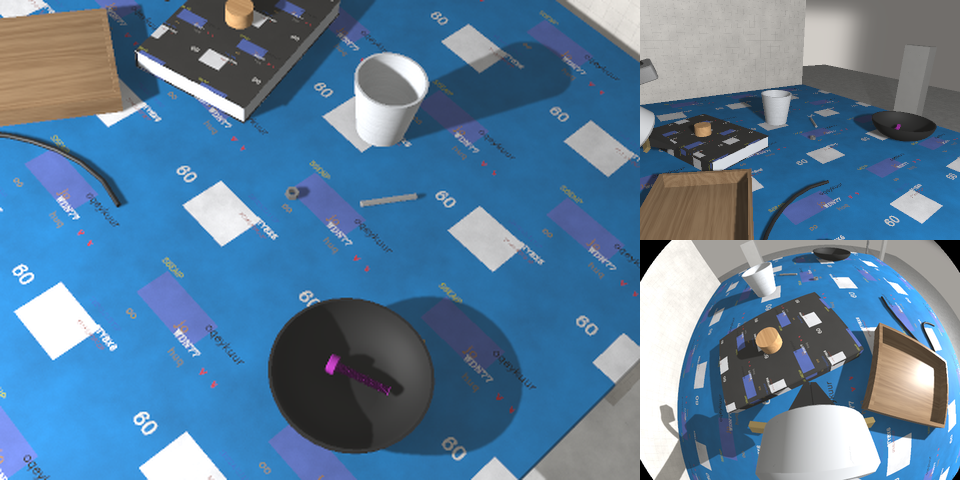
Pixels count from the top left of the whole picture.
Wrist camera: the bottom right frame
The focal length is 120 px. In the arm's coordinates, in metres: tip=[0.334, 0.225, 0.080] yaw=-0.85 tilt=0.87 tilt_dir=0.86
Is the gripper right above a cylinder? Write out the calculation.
Cylinder: at (769, 340)
Going straight down, the gripper lands at: (811, 388)
Offset right in the image ≈ -0.051 m
Offset up in the image ≈ 0.056 m
Image right, in the arm's axes = (cos(yaw), sin(yaw)) = (cos(-0.85), sin(-0.85)) = (0.660, -0.751)
Image up, in the arm's axes = (-sin(yaw), cos(yaw)) = (0.751, 0.660)
Move = offset right * image right + offset up * image up = -0.051 * (0.660, -0.751) + 0.056 * (0.751, 0.660) = (0.008, 0.075) m
Goal = tip + move = (0.334, 0.225) + (0.008, 0.075) = (0.342, 0.300) m
Distance to move = sqrt(0.008^2 + 0.075^2) = 0.075 m
Lined up (within 0.02 m)? 0.075 >= 0.02, so no
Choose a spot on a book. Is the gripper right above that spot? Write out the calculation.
Book: at (796, 356)
Going straight down, the gripper lands at: (811, 388)
Offset right in the image ≈ -0.017 m
Offset up in the image ≈ 0.039 m
Image right, in the arm's axes = (cos(yaw), sin(yaw)) = (cos(-0.85), sin(-0.85)) = (0.660, -0.751)
Image up, in the arm's axes = (-sin(yaw), cos(yaw)) = (0.751, 0.660)
Move = offset right * image right + offset up * image up = -0.017 * (0.660, -0.751) + 0.039 * (0.751, 0.660) = (0.018, 0.039) m
Goal = tip + move = (0.334, 0.225) + (0.018, 0.039) = (0.352, 0.264) m
Distance to move = sqrt(0.018^2 + 0.039^2) = 0.043 m
Lined up (within 0.02 m)? 0.043 >= 0.02, so no
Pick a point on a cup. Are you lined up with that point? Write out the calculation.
Cup: at (760, 279)
Going straight down, the gripper lands at: (811, 388)
Offset right in the image ≈ -0.103 m
Offset up in the image ≈ 0.238 m
Image right, in the arm's axes = (cos(yaw), sin(yaw)) = (cos(-0.85), sin(-0.85)) = (0.660, -0.751)
Image up, in the arm's axes = (-sin(yaw), cos(yaw)) = (0.751, 0.660)
Move = offset right * image right + offset up * image up = -0.103 * (0.660, -0.751) + 0.238 * (0.751, 0.660) = (0.111, 0.234) m
Goal = tip + move = (0.334, 0.225) + (0.111, 0.234) = (0.445, 0.459) m
Distance to move = sqrt(0.111^2 + 0.234^2) = 0.259 m
Lined up (within 0.02 m)? 0.259 >= 0.02, so no
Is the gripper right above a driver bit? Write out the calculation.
Driver bit: at (788, 274)
Going straight down, the gripper lands at: (811, 388)
Offset right in the image ≈ -0.057 m
Offset up in the image ≈ 0.356 m
Image right, in the arm's axes = (cos(yaw), sin(yaw)) = (cos(-0.85), sin(-0.85)) = (0.660, -0.751)
Image up, in the arm's axes = (-sin(yaw), cos(yaw)) = (0.751, 0.660)
Move = offset right * image right + offset up * image up = -0.057 * (0.660, -0.751) + 0.356 * (0.751, 0.660) = (0.230, 0.278) m
Goal = tip + move = (0.334, 0.225) + (0.230, 0.278) = (0.564, 0.503) m
Distance to move = sqrt(0.230^2 + 0.278^2) = 0.361 m
Lined up (within 0.02 m)? 0.361 >= 0.02, so no
